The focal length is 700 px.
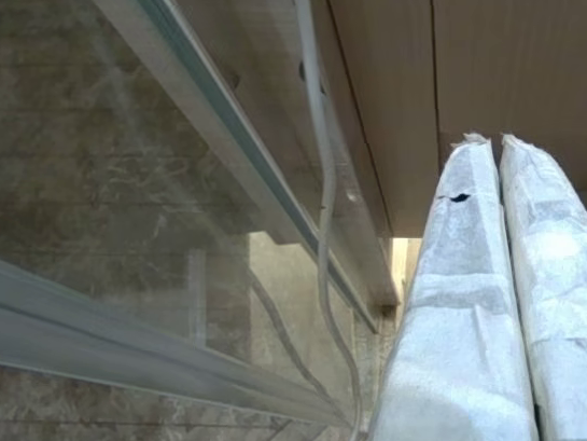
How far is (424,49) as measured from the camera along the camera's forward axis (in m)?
0.40

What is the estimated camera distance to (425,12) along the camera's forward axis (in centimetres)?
36.3

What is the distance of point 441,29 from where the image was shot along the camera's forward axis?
1.235 ft

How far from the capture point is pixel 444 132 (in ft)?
1.65

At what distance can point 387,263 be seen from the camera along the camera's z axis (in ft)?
2.28

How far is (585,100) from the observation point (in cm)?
43.0

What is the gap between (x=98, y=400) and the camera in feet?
2.99

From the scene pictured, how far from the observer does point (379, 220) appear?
61.1 centimetres
